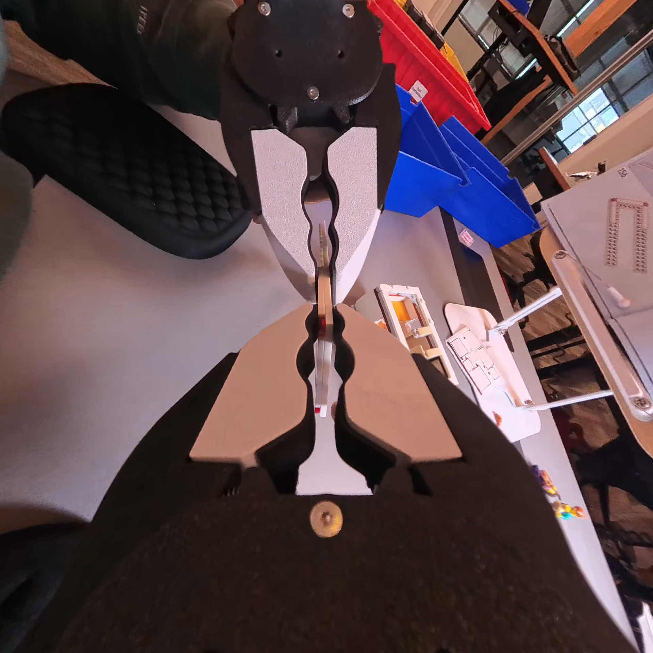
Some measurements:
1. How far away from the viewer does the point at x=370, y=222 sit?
approximately 14.5 cm
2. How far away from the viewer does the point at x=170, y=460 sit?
approximately 6.3 cm
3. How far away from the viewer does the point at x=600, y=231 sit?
approximately 34.0 cm
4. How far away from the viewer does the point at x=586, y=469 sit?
approximately 167.2 cm
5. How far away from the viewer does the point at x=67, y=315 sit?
approximately 18.4 cm
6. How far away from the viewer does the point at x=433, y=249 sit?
approximately 53.1 cm
